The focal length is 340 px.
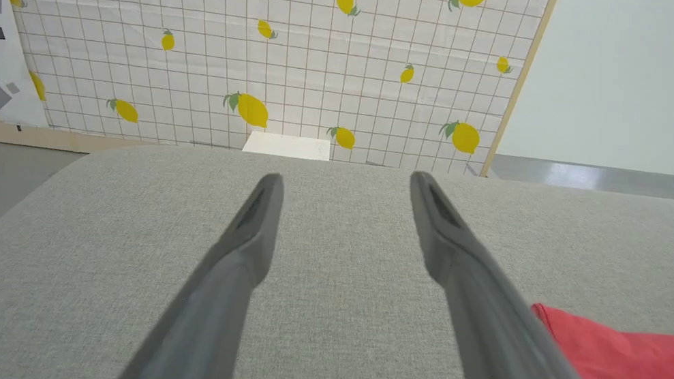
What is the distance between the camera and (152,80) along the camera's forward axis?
2.740 feet

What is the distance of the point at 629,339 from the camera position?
0.23 m

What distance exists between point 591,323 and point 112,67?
1.04 metres

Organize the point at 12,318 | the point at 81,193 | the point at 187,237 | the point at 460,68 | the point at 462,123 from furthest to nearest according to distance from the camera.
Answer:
1. the point at 462,123
2. the point at 460,68
3. the point at 81,193
4. the point at 187,237
5. the point at 12,318

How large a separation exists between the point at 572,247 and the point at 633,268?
5.4 cm

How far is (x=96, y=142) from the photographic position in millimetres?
942

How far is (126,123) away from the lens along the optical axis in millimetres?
907

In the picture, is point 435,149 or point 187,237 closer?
point 187,237

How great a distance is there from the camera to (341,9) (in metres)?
0.74

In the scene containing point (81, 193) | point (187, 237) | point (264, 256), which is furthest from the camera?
point (81, 193)

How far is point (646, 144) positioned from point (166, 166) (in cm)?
151.0

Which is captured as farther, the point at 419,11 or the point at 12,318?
the point at 419,11

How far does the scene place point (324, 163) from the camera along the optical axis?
0.42m

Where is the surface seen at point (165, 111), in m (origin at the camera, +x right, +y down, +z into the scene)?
(-0.472, -0.215, 0.886)

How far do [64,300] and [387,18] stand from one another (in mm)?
775

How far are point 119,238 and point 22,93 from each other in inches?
37.45

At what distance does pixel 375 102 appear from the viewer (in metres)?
0.87

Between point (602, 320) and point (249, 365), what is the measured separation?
25.8cm

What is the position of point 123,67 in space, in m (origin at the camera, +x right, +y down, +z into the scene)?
(-0.550, -0.315, 0.814)

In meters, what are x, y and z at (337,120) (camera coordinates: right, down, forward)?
(0.000, -0.192, 0.900)

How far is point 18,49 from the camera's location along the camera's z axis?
0.78 m

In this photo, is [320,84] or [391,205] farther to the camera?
[320,84]

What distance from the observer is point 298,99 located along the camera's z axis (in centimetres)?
86.5
